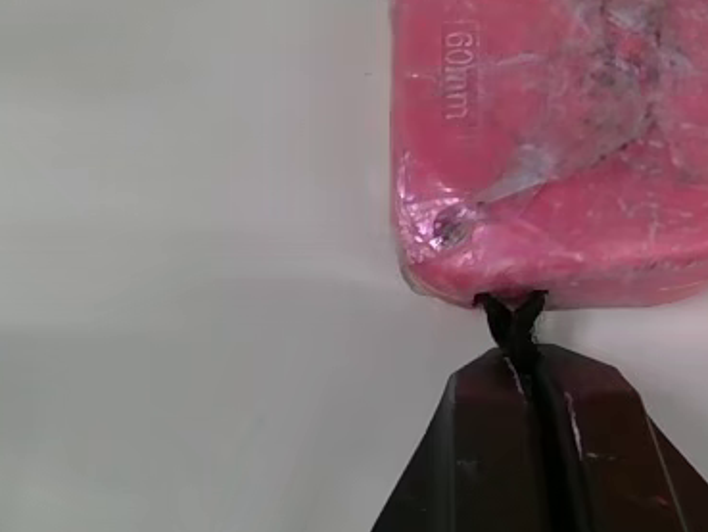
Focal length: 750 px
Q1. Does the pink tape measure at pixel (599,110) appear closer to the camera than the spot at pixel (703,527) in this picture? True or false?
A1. false

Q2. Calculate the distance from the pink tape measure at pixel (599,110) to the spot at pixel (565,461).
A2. approximately 0.049 meters

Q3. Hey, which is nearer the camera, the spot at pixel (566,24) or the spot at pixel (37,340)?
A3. the spot at pixel (566,24)

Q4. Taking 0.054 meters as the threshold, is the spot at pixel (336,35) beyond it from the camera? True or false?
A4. true

